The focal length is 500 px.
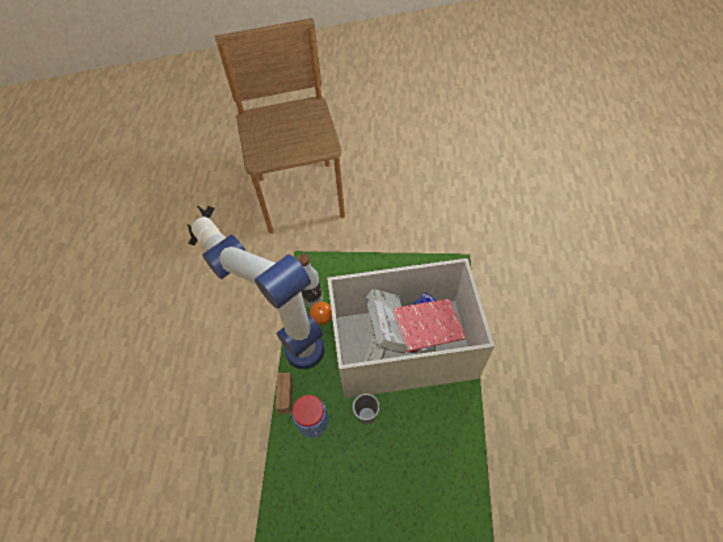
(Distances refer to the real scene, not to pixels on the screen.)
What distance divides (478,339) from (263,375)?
1.165 m

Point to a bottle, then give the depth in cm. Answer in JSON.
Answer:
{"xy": [314, 290], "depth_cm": 146.2}

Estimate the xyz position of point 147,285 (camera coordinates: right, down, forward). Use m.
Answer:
(-1.050, 0.072, 2.462)

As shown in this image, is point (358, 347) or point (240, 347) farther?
point (240, 347)

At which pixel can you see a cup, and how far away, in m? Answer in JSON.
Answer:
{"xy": [366, 408], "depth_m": 1.369}

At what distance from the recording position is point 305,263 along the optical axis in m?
1.360

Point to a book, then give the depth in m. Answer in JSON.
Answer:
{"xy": [428, 324], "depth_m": 1.303}

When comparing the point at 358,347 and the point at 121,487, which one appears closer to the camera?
the point at 358,347

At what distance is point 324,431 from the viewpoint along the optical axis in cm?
133.5

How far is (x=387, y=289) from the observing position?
142.4 centimetres

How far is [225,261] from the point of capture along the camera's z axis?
129.6 cm

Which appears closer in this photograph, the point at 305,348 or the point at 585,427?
the point at 305,348

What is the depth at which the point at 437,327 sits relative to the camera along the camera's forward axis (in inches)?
51.45

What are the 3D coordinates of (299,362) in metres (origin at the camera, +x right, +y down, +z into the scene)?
(-0.173, 0.259, 1.414)

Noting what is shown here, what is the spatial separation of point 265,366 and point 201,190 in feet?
3.716

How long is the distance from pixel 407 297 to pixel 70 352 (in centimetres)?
169.6

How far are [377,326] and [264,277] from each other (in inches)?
13.41

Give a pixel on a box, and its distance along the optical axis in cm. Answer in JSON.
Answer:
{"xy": [385, 320], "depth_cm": 129.4}

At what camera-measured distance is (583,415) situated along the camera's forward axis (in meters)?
2.056

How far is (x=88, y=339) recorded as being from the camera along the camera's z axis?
231.4 cm

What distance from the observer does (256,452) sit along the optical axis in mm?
2017
